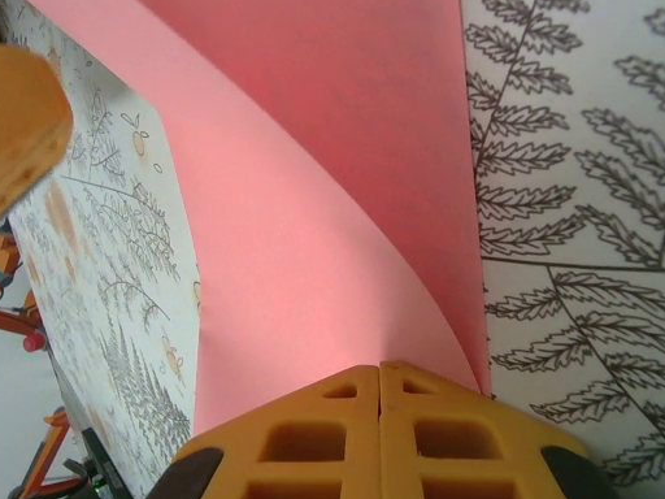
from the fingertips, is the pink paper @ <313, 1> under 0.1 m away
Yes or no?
Yes
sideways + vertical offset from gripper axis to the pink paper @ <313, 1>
Left by 0.011 m, up by 0.065 m
